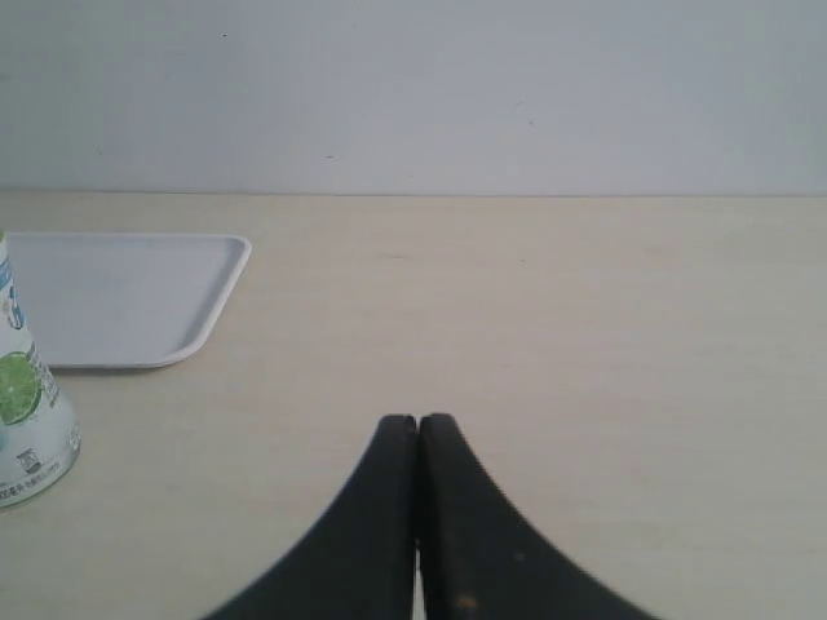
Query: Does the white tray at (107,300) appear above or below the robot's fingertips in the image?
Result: above
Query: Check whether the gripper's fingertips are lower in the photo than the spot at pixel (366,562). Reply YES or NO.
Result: NO
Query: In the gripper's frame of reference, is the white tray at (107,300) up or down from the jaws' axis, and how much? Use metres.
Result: 0.110 meters down
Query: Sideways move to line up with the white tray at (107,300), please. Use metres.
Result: 0.229 meters left
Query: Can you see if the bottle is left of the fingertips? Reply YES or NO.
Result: YES
